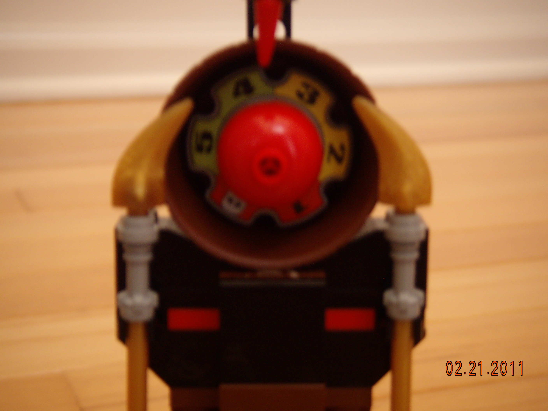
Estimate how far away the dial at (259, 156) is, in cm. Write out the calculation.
Endpoints: (186, 145), (352, 145)
Real size ≈ 2.6 cm
Size in the image = 352 − 186 = 166 px
Focal length ≈ 1040 px
Distance from the camera = focal length × real size ÷ size in the image = 1040 × 2.6 ÷ 166 = 16.3 cm
